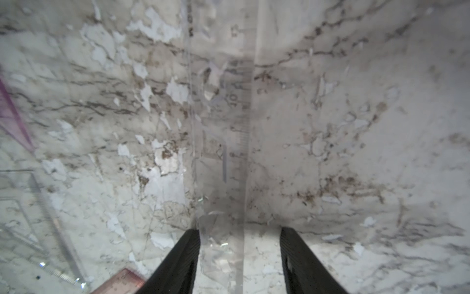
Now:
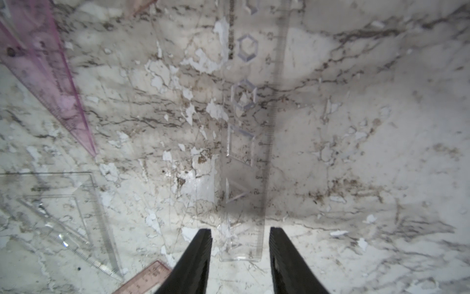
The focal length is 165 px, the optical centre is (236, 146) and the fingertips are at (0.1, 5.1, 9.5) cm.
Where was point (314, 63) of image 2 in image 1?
[304, 28]
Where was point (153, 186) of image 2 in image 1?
[110, 186]
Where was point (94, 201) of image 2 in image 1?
[41, 204]
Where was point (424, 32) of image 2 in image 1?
out of view
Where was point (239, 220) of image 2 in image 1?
[215, 224]
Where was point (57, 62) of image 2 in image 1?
out of view
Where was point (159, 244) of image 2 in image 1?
[126, 250]
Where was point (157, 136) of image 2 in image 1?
[107, 126]
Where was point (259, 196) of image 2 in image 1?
[237, 197]
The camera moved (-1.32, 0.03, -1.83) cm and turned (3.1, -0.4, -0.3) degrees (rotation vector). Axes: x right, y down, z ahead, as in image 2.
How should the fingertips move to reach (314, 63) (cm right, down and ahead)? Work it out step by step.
In image 1: (304, 28)
Lens distortion: small
With the camera's turn undone = (304, 28) rotated by (-3.1, 0.4, 0.3) degrees = (303, 41)
Shift in y = 41 - 63 = -22 px
Pixels from centre = 41 - 146 = -105 px
Depth = (focal length * move down - pixels from centre * move ahead) / shift = (165 * 0.03 - (-105) * (-1.83)) / (-22) = (4.95 - 192.15) / (-22) = -187.2 / (-22) = 8.5 cm
Right of the camera ≈ 4.1 cm
Down from the camera ≈ -4.0 cm
From the fingertips = (right, down, depth) - fingertips = (4.1, -4.0, 8.5) - (0.1, 5.1, 9.5) = (4.0, -9.1, -1.0) cm
Between the fingers? no
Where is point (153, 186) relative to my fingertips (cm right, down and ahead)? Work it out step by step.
In image 1: (110, 186)
Lens distortion: small
With the camera's turn undone = (110, 186) rotated by (-3.1, 0.4, 0.3) degrees = (110, 195)
Shift in x = 110 - 153 = -43 px
Pixels from centre = 110 - 236 = -126 px
Depth = (focal length * move right - pixels from centre * move ahead) / shift = (165 * (-1.32) - (-126) * (-1.83)) / (-43) = (-217.8 - 230.58) / (-43) = -448.38 / (-43) = 10.4 cm
Right of the camera = (x - centre x) * depth / focal length = (153 - 236) * 10.4 / 165 = -5.2 cm
Down from the camera = (y - centre y) * depth / focal length = (186 - 146) * 10.4 / 165 = 2.5 cm
From the fingertips = (right, down, depth) - fingertips = (-5.2, 2.5, 10.4) - (0.1, 5.1, 9.5) = (-5.3, -2.6, 0.9) cm
Between the fingers? no
